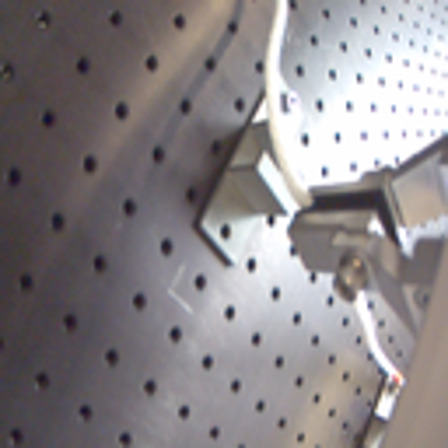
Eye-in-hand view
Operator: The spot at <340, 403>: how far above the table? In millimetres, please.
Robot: 0
